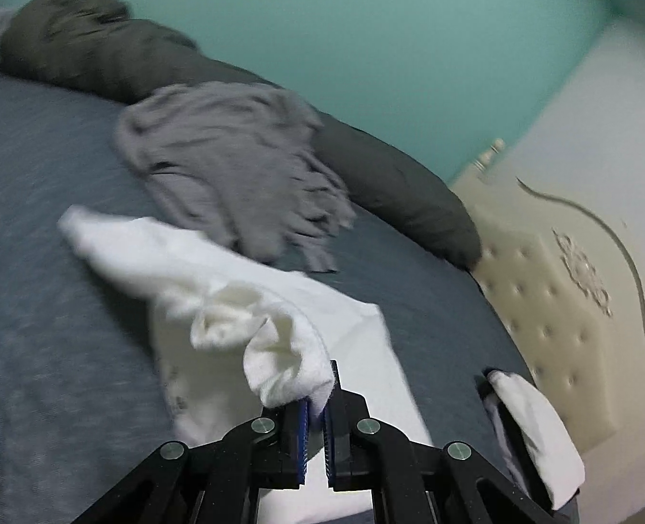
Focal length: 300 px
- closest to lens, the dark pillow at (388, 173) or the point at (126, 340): The point at (126, 340)
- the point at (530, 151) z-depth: 108.9 centimetres
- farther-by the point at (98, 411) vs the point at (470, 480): 11.2 centimetres
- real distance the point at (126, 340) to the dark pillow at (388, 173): 80.2 centimetres
